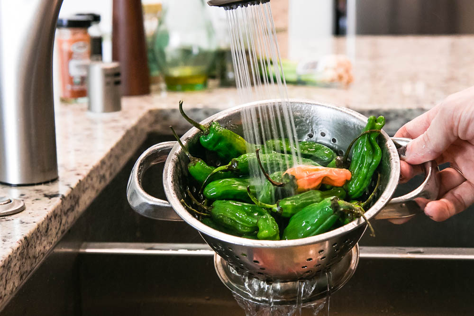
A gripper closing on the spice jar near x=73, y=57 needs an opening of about 42 mm.
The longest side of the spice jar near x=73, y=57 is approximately 114 mm.
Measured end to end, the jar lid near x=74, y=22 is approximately 44 mm.
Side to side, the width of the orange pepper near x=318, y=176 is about 19 mm.
